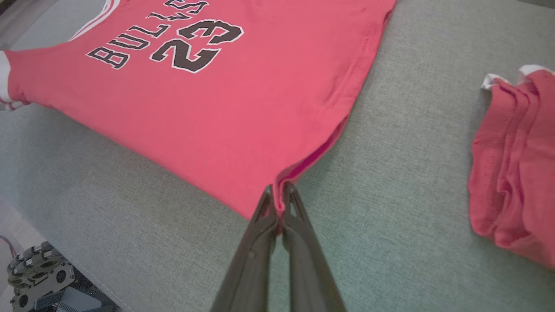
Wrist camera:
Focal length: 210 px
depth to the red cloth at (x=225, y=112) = 7.2 in
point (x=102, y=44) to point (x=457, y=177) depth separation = 3.4 in
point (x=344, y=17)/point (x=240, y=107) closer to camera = point (x=240, y=107)
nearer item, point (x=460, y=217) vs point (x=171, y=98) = point (x=460, y=217)
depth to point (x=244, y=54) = 8.3 in
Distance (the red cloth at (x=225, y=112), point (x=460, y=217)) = 7.8 in
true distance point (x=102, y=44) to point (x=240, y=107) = 8.2 in
